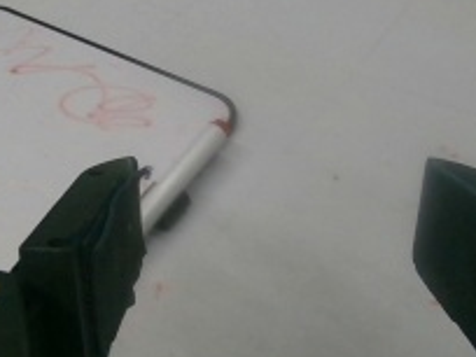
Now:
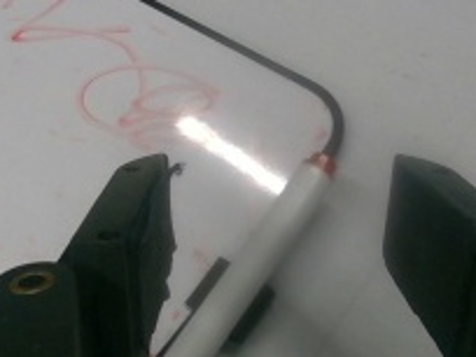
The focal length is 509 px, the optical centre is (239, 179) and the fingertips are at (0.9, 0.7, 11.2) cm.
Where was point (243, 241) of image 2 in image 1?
[170, 164]
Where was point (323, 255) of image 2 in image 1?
[221, 183]
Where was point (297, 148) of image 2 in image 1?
[206, 124]
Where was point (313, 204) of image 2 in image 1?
[214, 149]
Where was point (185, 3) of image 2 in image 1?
[135, 52]
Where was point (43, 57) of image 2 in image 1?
[33, 81]
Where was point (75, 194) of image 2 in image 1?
[58, 155]
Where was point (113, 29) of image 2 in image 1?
[84, 66]
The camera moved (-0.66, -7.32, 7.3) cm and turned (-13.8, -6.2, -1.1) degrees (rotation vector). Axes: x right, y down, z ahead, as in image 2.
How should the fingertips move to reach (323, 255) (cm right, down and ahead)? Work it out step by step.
Same point in image 1: (221, 183)
Lens distortion: small
Corrected for the turn = (221, 183) rotated by (13.8, 6.2, 1.1) degrees = (278, 58)
Parallax in y = 58 − 255 = -197 px
Pixels from centre = 58 − 179 = -121 px
Depth = (focal length × move down − pixels from centre × move ahead) ÷ parallax = (509 × (-7.32) − (-121) × 7.3) ÷ (-197) = (-3725.88 − (-883.3)) ÷ (-197) = -2842.58 ÷ (-197) = 14.4 cm
Right of the camera = (x − centre x) × depth ÷ focal length = (323 − 239) × 14.4 ÷ 509 = 2.4 cm
Down from the camera = (y − centre y) × depth ÷ focal length = (255 − 179) × 14.4 ÷ 509 = 2.2 cm
From the fingertips = (right, down, depth) − fingertips = (2.4, 2.2, 14.4) − (0.9, 0.7, 11.2) = (1.5, 1.5, 3.2) cm
Between the fingers? no
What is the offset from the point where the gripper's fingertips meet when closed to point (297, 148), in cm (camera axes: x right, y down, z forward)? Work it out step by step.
Same point in image 1: (206, 124)
Lens distortion: small
Corrected for the turn = (206, 124) rotated by (13.8, 6.2, 1.1) degrees = (263, -6)
Parallax in y = -6 − 148 = -154 px
Pixels from centre = -6 − 179 = -185 px
Depth = (focal length × move down − pixels from centre × move ahead) ÷ parallax = (509 × (-7.32) − (-185) × 7.3) ÷ (-154) = (-3725.88 − (-1350.5)) ÷ (-154) = -2375.38 ÷ (-154) = 15.4 cm
Right of the camera = (x − centre x) × depth ÷ focal length = (297 − 239) × 15.4 ÷ 509 = 1.8 cm
Down from the camera = (y − centre y) × depth ÷ focal length = (148 − 179) × 15.4 ÷ 509 = -0.9 cm
From the fingertips = (right, down, depth) − fingertips = (1.8, -0.9, 15.4) − (0.9, 0.7, 11.2) = (0.9, -1.6, 4.2) cm
Between the fingers? no
